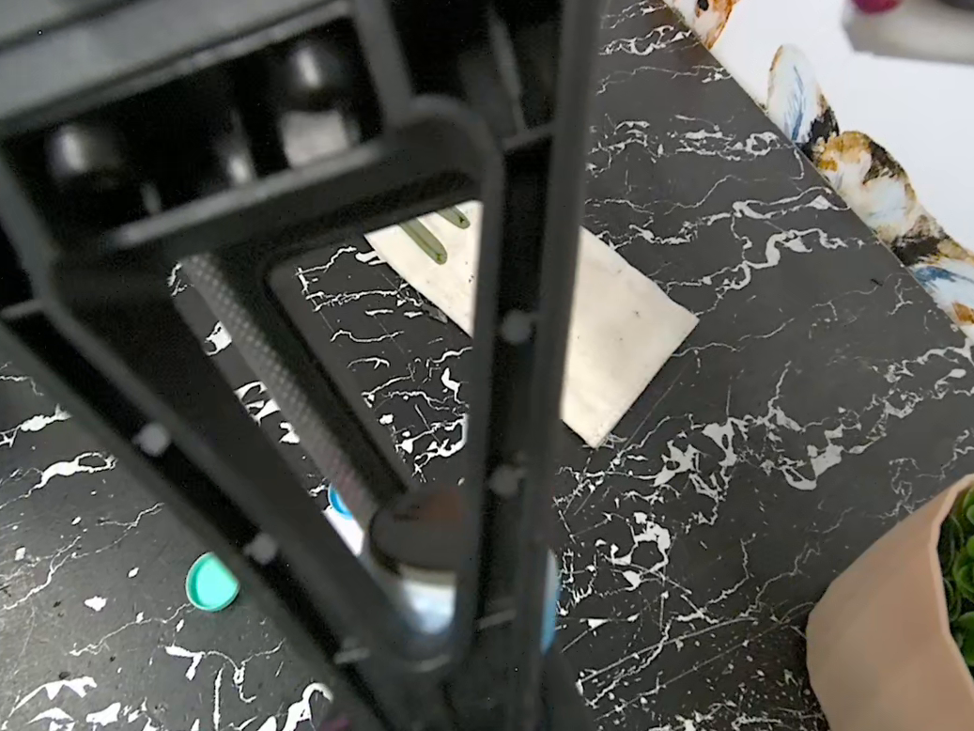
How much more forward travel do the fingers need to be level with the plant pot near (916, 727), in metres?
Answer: about 0.093 metres
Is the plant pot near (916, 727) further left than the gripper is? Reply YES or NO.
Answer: NO
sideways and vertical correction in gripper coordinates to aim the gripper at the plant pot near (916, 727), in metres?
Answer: 0.182 metres to the right, 0.169 metres down
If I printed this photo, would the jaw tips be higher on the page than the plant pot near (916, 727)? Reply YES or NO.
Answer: YES
